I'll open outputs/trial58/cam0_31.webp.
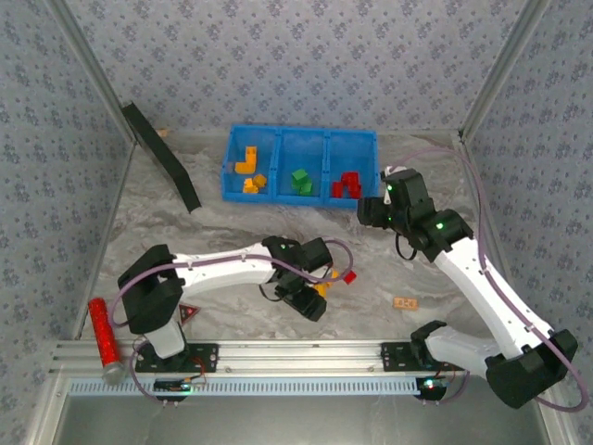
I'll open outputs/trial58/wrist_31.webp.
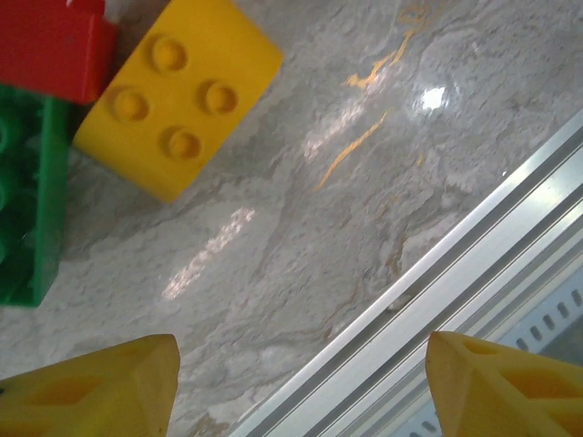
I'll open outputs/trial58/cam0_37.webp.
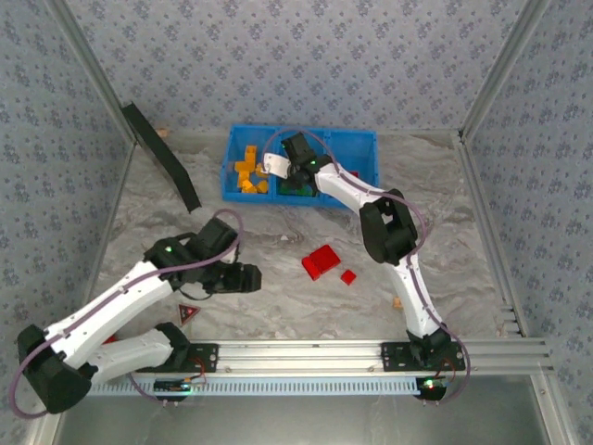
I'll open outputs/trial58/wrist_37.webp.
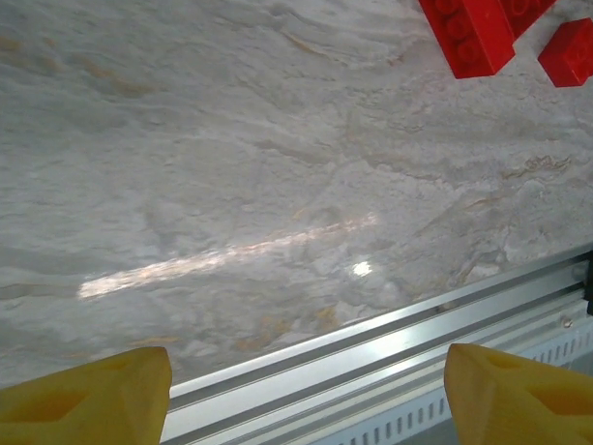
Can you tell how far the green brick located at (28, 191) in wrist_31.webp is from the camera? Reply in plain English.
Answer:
Around 0.099 meters.
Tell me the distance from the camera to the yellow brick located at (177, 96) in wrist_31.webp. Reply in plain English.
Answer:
The yellow brick located at (177, 96) in wrist_31.webp sits about 0.094 meters away.
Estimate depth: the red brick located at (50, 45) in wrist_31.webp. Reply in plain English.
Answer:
The red brick located at (50, 45) in wrist_31.webp sits about 0.074 meters away.
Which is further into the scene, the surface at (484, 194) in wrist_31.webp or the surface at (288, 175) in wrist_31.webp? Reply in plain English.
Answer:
I'd go with the surface at (484, 194) in wrist_31.webp.
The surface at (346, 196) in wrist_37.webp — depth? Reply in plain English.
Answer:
Close to 0.240 meters.
